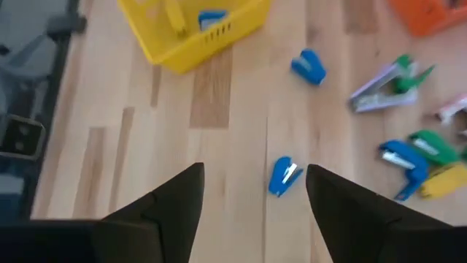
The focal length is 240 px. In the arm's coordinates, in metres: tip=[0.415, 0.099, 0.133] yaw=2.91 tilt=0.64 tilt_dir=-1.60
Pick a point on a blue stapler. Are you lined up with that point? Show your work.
Blue stapler: pixel (286, 172)
Going straight down, the gripper lands at: (264, 186)
Offset right in the image ≈ 0.023 m
Offset up in the image ≈ 0.013 m
Image right, in the arm's axes = (cos(yaw), sin(yaw)) = (cos(2.91), sin(2.91)) = (-0.973, 0.230)
Image up, in the arm's axes = (-sin(yaw), cos(yaw)) = (-0.230, -0.973)
Move = offset right × image right + offset up × image up = 0.023 × (-0.973, 0.230) + 0.013 × (-0.230, -0.973) = (-0.025, -0.007) m
Goal = tip + move = (0.415, 0.099) + (-0.025, -0.007) = (0.390, 0.092) m
Length of the move = √((-0.025)² + (-0.007)²) = 0.026 m
Lined up (within 0.02 m)? 0.026 ≥ 0.02, so no
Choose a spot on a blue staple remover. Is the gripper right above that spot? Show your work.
Blue staple remover: pixel (399, 154)
Going straight down, the gripper lands at: (264, 186)
Offset right in the image ≈ 0.129 m
Offset up in the image ≈ 0.029 m
Image right, in the arm's axes = (cos(yaw), sin(yaw)) = (cos(2.91), sin(2.91)) = (-0.973, 0.230)
Image up, in the arm's axes = (-sin(yaw), cos(yaw)) = (-0.230, -0.973)
Move = offset right × image right + offset up × image up = 0.129 × (-0.973, 0.230) + 0.029 × (-0.230, -0.973) = (-0.132, 0.001) m
Goal = tip + move = (0.415, 0.099) + (-0.132, 0.001) = (0.283, 0.100) m
Length of the move = √((-0.132)² + 0.001²) = 0.132 m
Lined up (within 0.02 m)? 0.132 ≥ 0.02, so no
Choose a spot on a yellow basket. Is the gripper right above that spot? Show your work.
Yellow basket: pixel (172, 50)
Going straight down, the gripper lands at: (264, 186)
Offset right in the image ≈ -0.086 m
Offset up in the image ≈ 0.131 m
Image right, in the arm's axes = (cos(yaw), sin(yaw)) = (cos(2.91), sin(2.91)) = (-0.973, 0.230)
Image up, in the arm's axes = (-sin(yaw), cos(yaw)) = (-0.230, -0.973)
Move = offset right × image right + offset up × image up = -0.086 × (-0.973, 0.230) + 0.131 × (-0.230, -0.973) = (0.054, -0.147) m
Goal = tip + move = (0.415, 0.099) + (0.054, -0.147) = (0.469, -0.048) m
Length of the move = √(0.054² + (-0.147)²) = 0.157 m
Lined up (within 0.02 m)? 0.157 ≥ 0.02, so no
